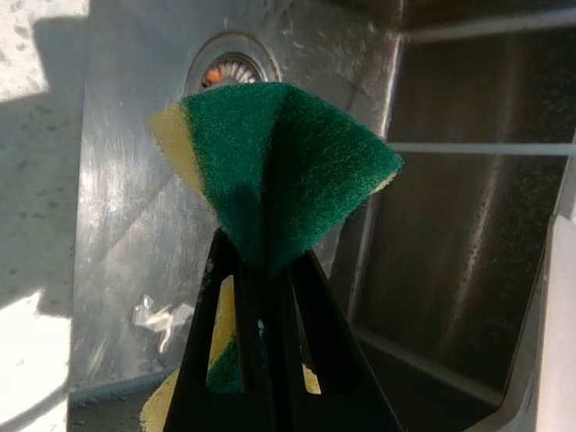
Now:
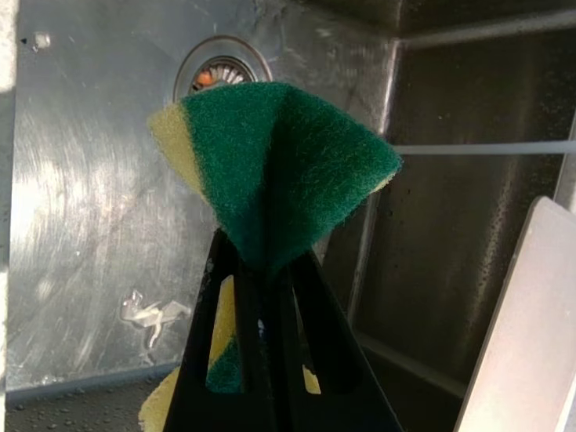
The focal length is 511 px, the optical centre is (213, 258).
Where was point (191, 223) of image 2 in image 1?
[201, 224]
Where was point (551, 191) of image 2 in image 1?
[556, 189]
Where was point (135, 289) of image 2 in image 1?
[146, 294]
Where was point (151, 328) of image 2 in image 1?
[162, 332]
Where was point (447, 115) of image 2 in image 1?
[452, 112]
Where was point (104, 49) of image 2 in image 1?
[115, 46]
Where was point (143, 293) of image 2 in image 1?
[153, 297]
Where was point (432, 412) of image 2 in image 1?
[440, 407]
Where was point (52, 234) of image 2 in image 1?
hidden
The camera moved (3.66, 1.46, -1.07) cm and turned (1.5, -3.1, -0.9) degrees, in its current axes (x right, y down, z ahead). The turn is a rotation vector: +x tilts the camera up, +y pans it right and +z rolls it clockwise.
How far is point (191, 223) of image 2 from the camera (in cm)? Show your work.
In image 1: (201, 224)
Lens distortion: small
With the camera's turn undone = (201, 224) rotated by (-1.5, 3.1, 0.9) degrees = (229, 237)
Disparity in x = 229 - 191 = 38 px
Pixels from centre = 229 - 213 = 16 px
Depth = (focal length × move right - pixels from centre × move ahead) / disparity = (511 × 3.66 - 16 × (-1.07)) / 38 = (1870.26 - (-17.12)) / 38 = 1887.38 / 38 = 49.7 cm
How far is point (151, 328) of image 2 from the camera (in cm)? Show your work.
In image 1: (162, 332)
Lens distortion: small
With the camera's turn undone = (162, 332) rotated by (-1.5, 3.1, 0.9) degrees = (188, 345)
Disparity in x = 188 - 151 = 37 px
Pixels from centre = 188 - 213 = -25 px
Depth = (focal length × move right - pixels from centre × move ahead) / disparity = (511 × 3.66 - (-25) × (-1.07)) / 37 = (1870.26 - 26.75) / 37 = 1843.51 / 37 = 49.8 cm
